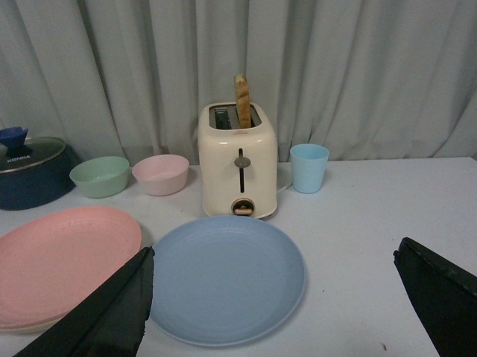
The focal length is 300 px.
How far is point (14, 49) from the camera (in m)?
0.569
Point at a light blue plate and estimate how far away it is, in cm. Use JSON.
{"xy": [229, 271], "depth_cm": 43.3}
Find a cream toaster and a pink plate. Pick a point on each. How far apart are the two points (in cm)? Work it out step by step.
Cream toaster: pixel (237, 156), depth ≈ 46.6 cm
Pink plate: pixel (62, 254), depth ≈ 47.2 cm
Offset in the image plane ≈ 32.2 cm
Depth offset = 47.2 - 46.6 = 0.6 cm
Straight-line distance = √(offset in the image plane² + depth offset²) = √(32.2² + 0.6²) = 32.2 cm
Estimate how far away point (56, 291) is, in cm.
41.0
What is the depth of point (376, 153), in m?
0.722
